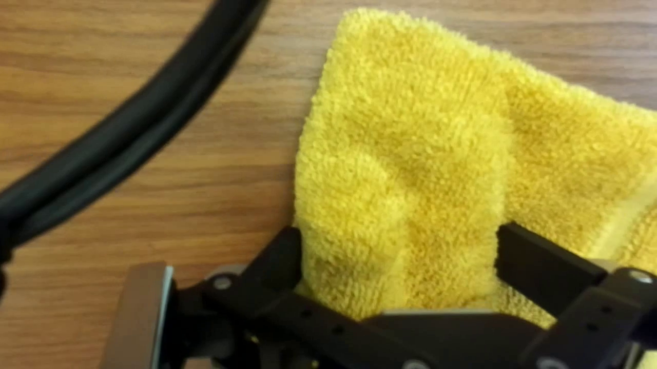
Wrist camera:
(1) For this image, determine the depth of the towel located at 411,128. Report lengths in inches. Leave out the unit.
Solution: 6
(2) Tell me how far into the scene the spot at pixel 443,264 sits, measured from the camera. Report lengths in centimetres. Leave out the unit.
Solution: 15
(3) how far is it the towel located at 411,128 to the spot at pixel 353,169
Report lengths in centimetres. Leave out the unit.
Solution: 3
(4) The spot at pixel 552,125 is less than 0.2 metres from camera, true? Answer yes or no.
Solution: Yes
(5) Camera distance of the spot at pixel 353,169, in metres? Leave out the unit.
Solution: 0.14
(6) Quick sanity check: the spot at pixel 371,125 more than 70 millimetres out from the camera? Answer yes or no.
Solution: Yes
